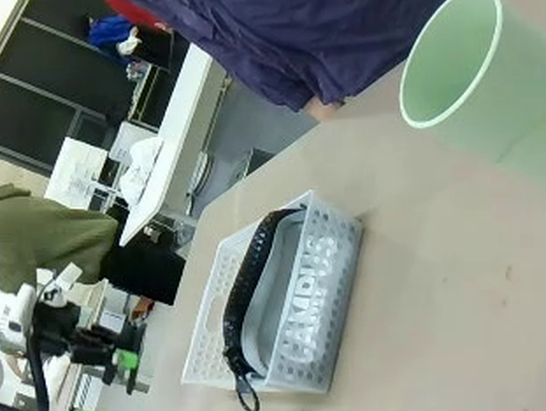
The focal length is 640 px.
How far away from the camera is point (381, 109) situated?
2.510 feet

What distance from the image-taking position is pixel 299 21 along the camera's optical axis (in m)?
0.79

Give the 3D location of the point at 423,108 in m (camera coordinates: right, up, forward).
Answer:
(0.087, 0.056, 0.355)

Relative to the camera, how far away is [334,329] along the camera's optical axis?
649 millimetres

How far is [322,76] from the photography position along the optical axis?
87.0cm

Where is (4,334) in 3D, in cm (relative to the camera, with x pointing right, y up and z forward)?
(-42.2, -20.1, 92.2)

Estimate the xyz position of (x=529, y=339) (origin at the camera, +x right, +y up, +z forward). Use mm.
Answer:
(179, -91, 409)

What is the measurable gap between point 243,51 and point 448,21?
1.813ft

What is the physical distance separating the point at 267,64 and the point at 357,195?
255 millimetres

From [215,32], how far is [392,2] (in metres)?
0.25

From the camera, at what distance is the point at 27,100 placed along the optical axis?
5.90 m

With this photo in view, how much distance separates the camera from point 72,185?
4.91m

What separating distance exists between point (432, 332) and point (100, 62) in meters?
6.04

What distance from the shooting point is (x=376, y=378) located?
0.56 m

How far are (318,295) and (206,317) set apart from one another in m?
0.27

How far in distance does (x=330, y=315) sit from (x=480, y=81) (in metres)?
0.40

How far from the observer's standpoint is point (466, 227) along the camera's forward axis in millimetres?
525

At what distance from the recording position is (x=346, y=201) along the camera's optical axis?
29.99 inches
